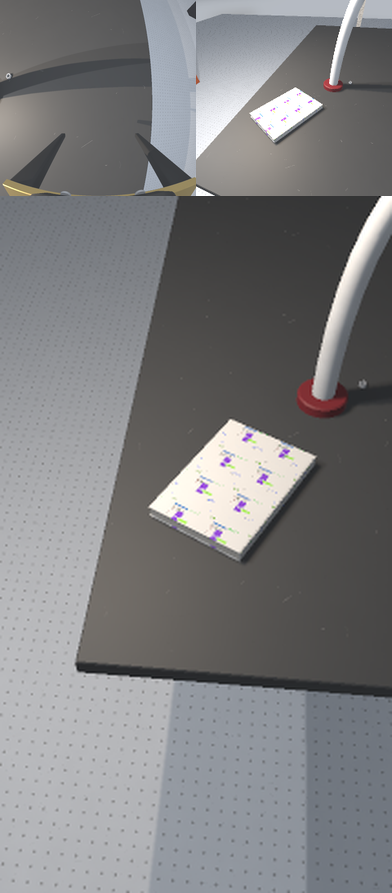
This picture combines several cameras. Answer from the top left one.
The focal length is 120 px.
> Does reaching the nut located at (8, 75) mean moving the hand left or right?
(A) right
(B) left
(B)
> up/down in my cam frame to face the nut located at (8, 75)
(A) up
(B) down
(A)
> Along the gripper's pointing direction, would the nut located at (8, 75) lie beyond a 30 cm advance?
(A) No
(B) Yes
(A)
